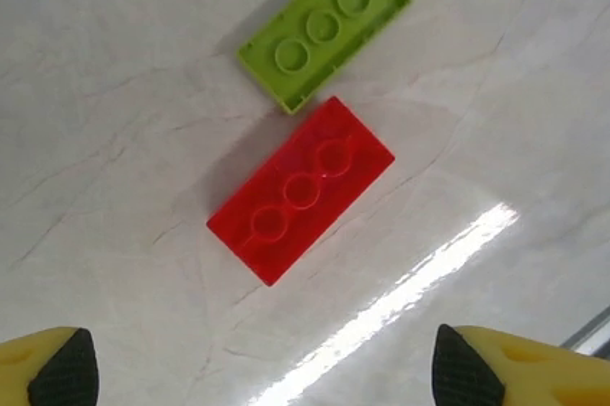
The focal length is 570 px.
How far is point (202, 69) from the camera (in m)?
0.217
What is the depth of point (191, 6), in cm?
21.7
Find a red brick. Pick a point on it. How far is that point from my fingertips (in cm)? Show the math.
Where the fingertips would meet: at (264, 356), depth ≈ 9.3 cm
Red brick: at (302, 189), depth ≈ 19.9 cm
Ahead = object depth − fingertip depth = 19.9 − 9.3 = 10.6 cm
Right of the fingertips ≈ 1.4 cm
Down from the fingertips ≈ -1.9 cm
Total distance = √(ahead² + right² + down²) = √(10.6² + 1.4² + (-1.9)²) = 10.9 cm
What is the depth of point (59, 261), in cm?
21.3
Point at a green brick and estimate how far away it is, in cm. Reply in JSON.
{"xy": [323, 28], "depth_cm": 21.2}
